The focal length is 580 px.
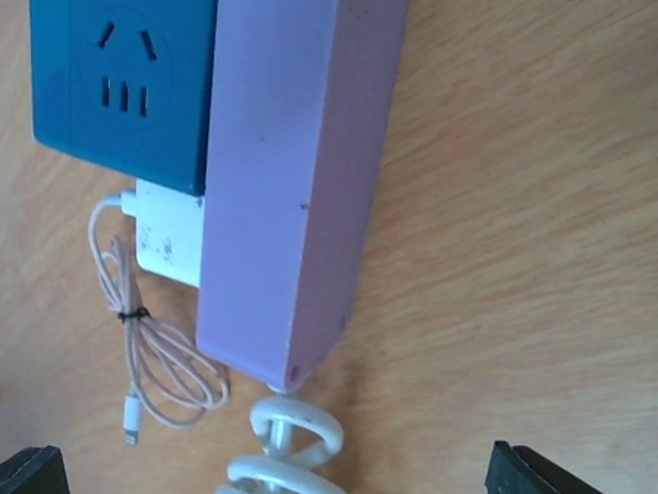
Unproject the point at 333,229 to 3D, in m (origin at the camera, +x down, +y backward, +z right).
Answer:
(-0.005, -0.159, 0.001)

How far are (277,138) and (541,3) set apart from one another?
0.232 feet

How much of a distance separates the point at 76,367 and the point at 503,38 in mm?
310

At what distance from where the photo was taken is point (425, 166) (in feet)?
0.564

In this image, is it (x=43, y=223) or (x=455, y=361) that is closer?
(x=455, y=361)

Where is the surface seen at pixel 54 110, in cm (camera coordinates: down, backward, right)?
(-4.0, -16.2, -7.9)

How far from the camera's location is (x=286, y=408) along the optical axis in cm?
18.3

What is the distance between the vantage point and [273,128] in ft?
0.452

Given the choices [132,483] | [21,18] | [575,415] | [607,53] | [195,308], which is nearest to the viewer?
[607,53]

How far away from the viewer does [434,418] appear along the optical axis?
0.616 feet

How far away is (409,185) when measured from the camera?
0.176m

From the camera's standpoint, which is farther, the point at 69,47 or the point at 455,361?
the point at 455,361

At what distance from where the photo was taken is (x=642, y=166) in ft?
0.454

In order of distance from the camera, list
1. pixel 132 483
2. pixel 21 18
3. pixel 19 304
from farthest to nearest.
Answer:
pixel 19 304, pixel 132 483, pixel 21 18

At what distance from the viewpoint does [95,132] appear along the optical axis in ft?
0.517

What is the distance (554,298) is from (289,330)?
70 millimetres

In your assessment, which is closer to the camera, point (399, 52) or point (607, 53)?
point (607, 53)

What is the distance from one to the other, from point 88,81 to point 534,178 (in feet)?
0.398

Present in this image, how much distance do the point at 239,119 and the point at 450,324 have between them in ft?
0.288

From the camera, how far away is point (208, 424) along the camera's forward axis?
26.9 cm

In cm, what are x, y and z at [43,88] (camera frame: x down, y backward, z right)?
(-4.6, -16.1, -8.3)

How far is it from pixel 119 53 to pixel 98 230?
0.168 meters

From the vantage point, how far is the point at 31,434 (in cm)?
43.0
